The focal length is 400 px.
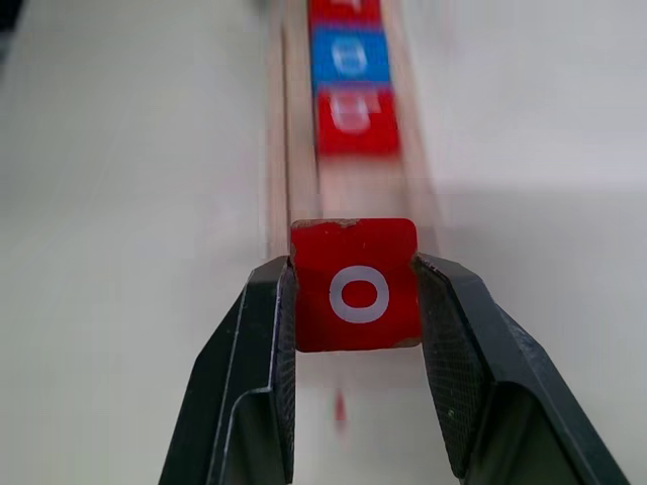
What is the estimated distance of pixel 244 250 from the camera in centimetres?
14.8

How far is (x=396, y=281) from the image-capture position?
0.10 m

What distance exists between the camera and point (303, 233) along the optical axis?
10.5 cm

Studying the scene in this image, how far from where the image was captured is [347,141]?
0.480ft

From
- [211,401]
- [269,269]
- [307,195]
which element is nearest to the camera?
[211,401]

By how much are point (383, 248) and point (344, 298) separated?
17 mm

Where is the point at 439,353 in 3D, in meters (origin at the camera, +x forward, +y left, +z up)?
(0.079, -0.024, -0.022)

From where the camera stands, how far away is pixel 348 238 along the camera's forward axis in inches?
4.10

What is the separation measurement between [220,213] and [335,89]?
0.07 meters

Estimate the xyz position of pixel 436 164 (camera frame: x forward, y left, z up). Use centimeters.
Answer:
(16.1, -4.8, 3.2)

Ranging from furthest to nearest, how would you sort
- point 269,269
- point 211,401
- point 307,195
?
point 307,195 > point 269,269 > point 211,401

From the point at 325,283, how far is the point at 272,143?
0.256ft

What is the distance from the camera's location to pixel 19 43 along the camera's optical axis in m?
0.17

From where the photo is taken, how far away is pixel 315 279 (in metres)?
0.10

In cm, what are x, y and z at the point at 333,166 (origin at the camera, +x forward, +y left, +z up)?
(15.5, -0.6, 2.9)

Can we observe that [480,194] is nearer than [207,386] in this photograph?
No

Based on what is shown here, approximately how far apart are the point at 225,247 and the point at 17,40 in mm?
134

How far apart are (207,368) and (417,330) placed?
0.06m

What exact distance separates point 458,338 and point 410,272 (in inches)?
1.35

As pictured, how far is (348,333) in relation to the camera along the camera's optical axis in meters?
0.10

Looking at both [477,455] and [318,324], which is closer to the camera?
[477,455]

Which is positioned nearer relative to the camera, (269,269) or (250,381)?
(250,381)

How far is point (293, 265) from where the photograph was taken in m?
0.10
